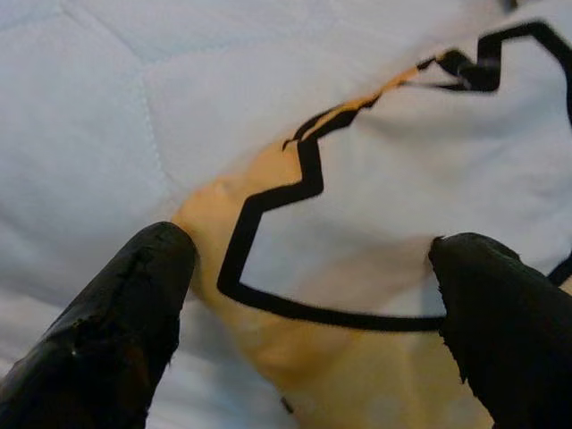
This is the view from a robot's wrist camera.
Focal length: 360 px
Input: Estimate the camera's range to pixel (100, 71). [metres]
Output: 0.116 m
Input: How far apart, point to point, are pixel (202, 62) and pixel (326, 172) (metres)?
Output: 0.059 m
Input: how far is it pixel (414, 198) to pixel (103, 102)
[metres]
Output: 0.101 m
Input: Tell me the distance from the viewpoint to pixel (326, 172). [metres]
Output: 0.103 m
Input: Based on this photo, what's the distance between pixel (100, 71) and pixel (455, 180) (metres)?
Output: 0.116 m
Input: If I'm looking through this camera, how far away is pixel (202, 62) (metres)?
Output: 0.122 m
